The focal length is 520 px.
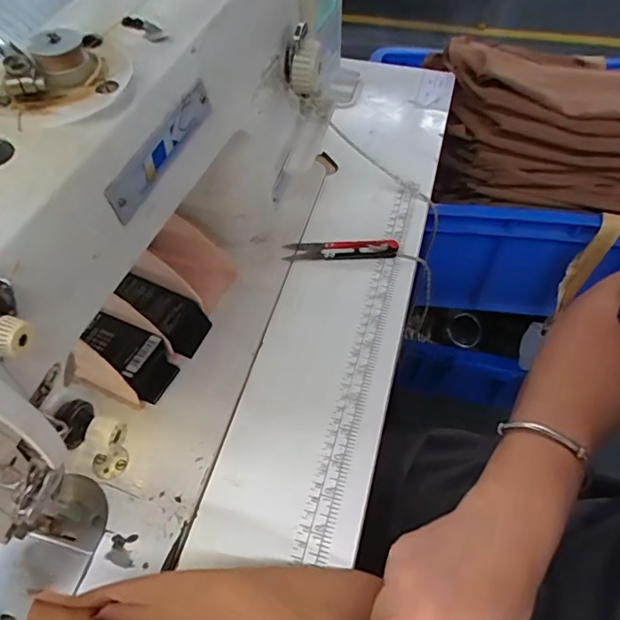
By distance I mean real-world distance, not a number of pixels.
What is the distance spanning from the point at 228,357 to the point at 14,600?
212mm

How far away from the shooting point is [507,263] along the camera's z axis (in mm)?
676

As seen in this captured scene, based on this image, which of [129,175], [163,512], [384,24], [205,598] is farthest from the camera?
[384,24]

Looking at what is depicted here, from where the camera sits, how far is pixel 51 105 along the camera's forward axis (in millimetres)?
249

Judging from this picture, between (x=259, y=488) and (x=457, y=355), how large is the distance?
618 mm

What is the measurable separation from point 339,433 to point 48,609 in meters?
0.206

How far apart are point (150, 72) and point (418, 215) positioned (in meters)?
0.318

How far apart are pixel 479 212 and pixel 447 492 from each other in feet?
1.033

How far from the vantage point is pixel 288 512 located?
1.164 ft

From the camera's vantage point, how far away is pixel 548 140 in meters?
0.606

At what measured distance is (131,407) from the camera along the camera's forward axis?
0.399 metres

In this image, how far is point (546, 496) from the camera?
1.027 feet

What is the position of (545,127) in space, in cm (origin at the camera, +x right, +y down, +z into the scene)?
(27.5, -21.3, 60.6)

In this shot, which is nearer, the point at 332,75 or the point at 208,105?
the point at 208,105

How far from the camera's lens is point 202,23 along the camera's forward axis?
0.318 metres

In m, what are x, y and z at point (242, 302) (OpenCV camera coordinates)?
(-0.060, -0.007, 0.462)

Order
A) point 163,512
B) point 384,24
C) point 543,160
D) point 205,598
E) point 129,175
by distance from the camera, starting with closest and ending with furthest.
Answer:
point 129,175, point 205,598, point 163,512, point 543,160, point 384,24

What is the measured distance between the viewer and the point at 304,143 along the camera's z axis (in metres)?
0.531

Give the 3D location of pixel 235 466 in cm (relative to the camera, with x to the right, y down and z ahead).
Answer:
(-5.3, 11.3, 37.4)

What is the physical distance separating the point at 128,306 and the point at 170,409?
0.085 metres

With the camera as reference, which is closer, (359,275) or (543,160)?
(359,275)

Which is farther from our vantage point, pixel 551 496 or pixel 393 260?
pixel 393 260

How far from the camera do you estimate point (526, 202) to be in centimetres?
66.6
